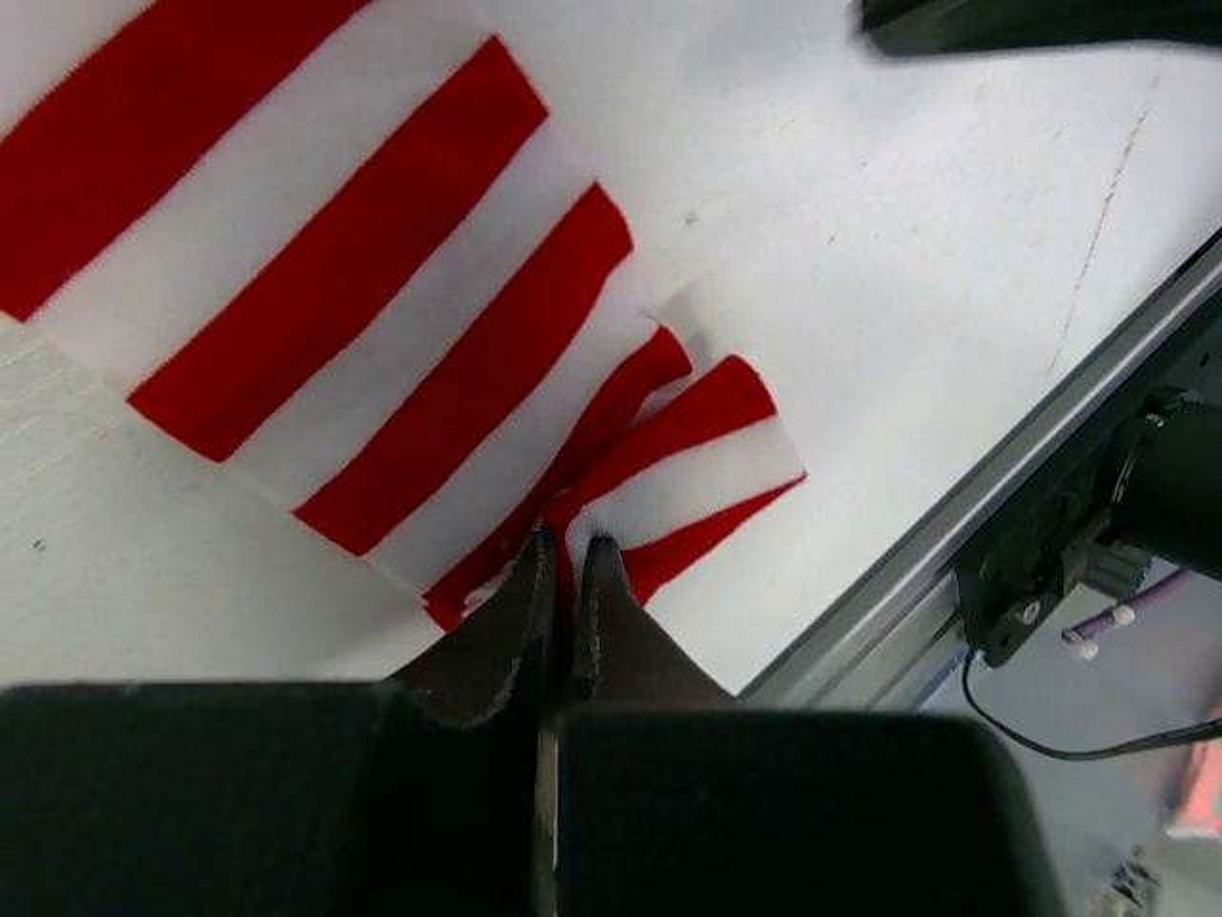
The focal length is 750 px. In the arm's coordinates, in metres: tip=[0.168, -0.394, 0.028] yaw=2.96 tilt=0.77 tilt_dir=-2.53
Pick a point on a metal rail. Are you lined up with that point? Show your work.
Metal rail: pixel (967, 499)
Spot straight below the gripper: (546, 527)
Error right in the image: about 0.174 m
Error up in the image: about -0.035 m (as if seen from straight overhead; perspective puts the point's pixel above the landing spot)
Image right, in the arm's axes = (cos(yaw), sin(yaw)) = (cos(2.96), sin(2.96)) = (-0.984, 0.181)
Image up, in the arm's axes = (-sin(yaw), cos(yaw)) = (-0.181, -0.984)
Move = error right * image right + error up * image up = 0.174 * (-0.984, 0.181) + (-0.035) * (-0.181, -0.984) = (-0.165, 0.066) m
New position = tip + move = (0.168, -0.394) + (-0.165, 0.066) = (0.003, -0.328) m
Distance to move = sqrt((-0.165)^2 + 0.066^2) = 0.178 m
Lined up (within 0.02 m)? 0.178 >= 0.02, so no
